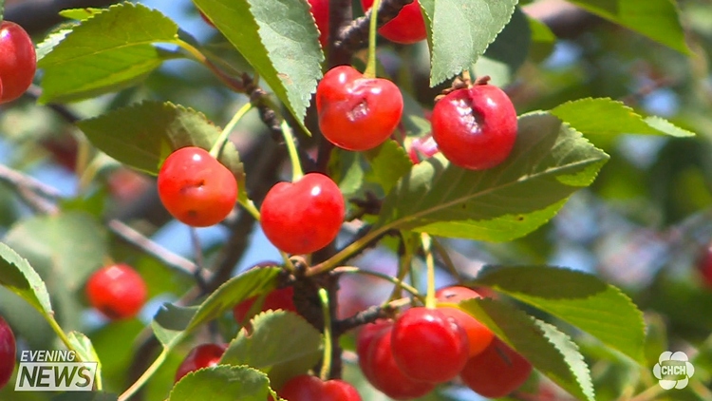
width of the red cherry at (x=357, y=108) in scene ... 2.0 cm
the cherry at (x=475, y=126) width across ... 1.9 cm
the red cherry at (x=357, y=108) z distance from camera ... 34.5 cm
